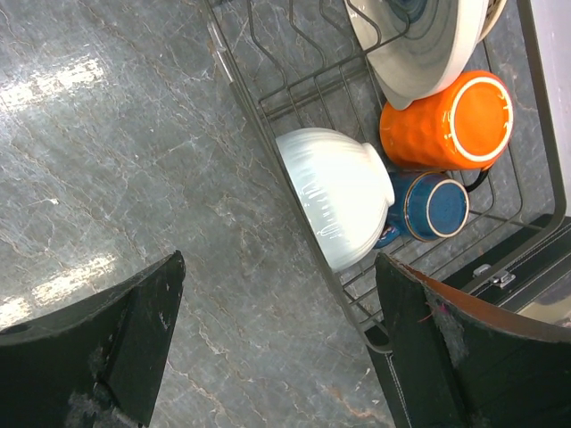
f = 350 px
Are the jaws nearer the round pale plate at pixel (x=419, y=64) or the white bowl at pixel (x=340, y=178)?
the white bowl
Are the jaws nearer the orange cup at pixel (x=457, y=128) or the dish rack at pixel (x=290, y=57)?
the orange cup
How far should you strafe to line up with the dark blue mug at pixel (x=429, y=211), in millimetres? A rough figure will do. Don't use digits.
right one hundred twenty-four millimetres
